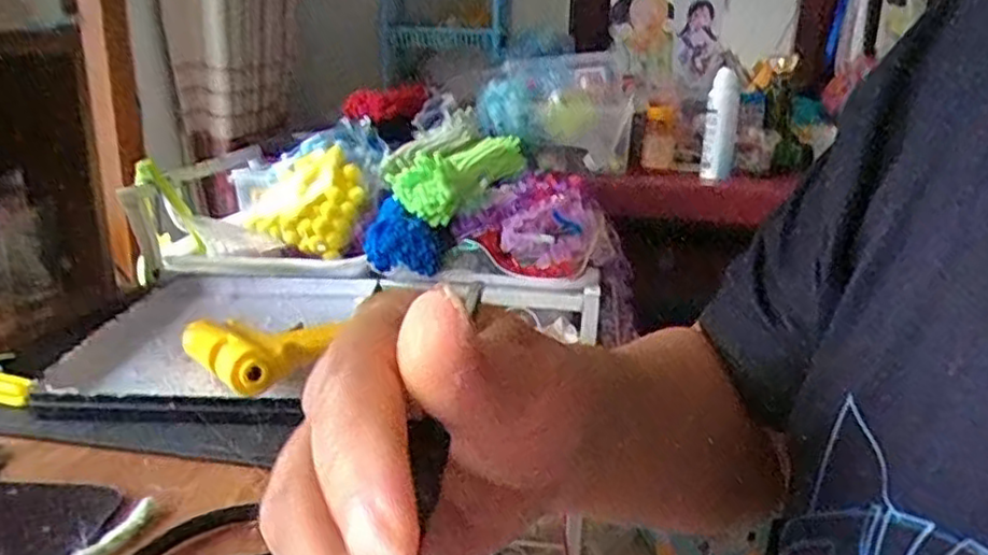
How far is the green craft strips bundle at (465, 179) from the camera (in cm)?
91.5
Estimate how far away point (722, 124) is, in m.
1.080
